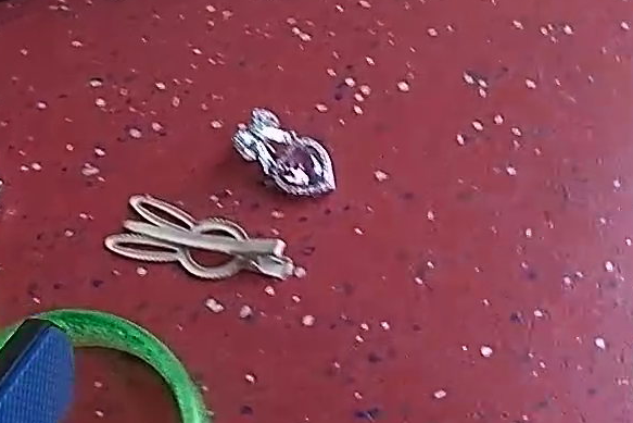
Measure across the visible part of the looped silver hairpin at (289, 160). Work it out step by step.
Real span ≈ 3.4 cm
Opposite edges: (239, 128), (333, 188)
Span in pixels = √((333 − 239)² + (188 − 128)²) = 112 px
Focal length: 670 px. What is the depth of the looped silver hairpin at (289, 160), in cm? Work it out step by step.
Distance from the camera = focal length × real span / span in pixels = 670 × 3.4 / 112 = 20.3 cm
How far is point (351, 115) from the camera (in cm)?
22.3
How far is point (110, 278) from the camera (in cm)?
18.3
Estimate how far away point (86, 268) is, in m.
0.186
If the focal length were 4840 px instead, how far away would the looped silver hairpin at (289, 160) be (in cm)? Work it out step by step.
Distance from the camera = focal length × real span / span in pixels = 4840 × 3.4 / 112 = 146.9 cm
